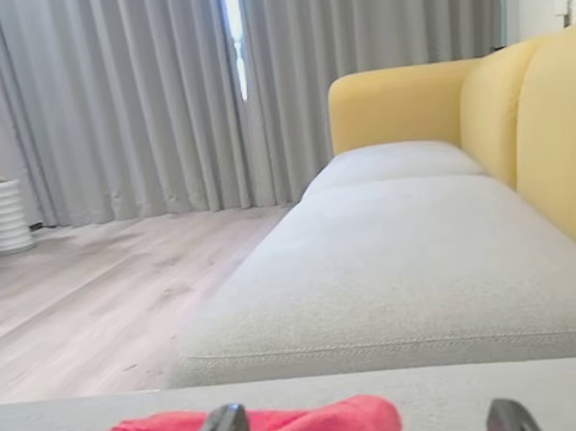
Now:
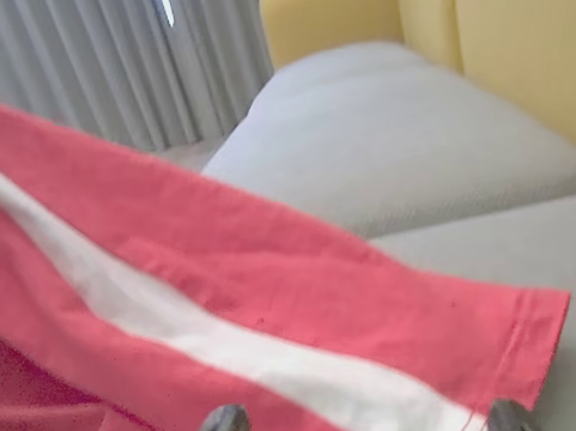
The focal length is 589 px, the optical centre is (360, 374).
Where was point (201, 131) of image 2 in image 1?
[255, 197]
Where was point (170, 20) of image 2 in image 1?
[243, 93]
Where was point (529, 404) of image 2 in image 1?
out of view
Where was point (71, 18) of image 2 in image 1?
[152, 80]
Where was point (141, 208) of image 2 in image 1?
moved
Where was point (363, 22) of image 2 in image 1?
[424, 121]
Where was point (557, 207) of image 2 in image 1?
out of view
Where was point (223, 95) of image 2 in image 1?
[281, 164]
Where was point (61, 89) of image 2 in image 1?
[131, 142]
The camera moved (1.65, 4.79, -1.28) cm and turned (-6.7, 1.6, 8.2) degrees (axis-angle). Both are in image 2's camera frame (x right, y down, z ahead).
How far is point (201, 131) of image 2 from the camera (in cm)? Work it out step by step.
Match in image 1: (255, 197)
Lens distortion: small
Corrected for the turn = (255, 197) rotated by (6.7, -1.6, -8.2) degrees = (203, 137)
Disparity in y = 137 − 131 = 6 px, too small to triangulate
Estimated depth ≈ 353.3 cm
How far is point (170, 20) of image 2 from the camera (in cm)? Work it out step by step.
Match in image 1: (243, 93)
Lens distortion: small
Corrected for the turn = (243, 93) rotated by (6.7, -1.6, -8.2) degrees = (171, 24)
Disparity in y = 24 − 20 = 4 px, too small to triangulate
Estimated depth ≈ 323.7 cm
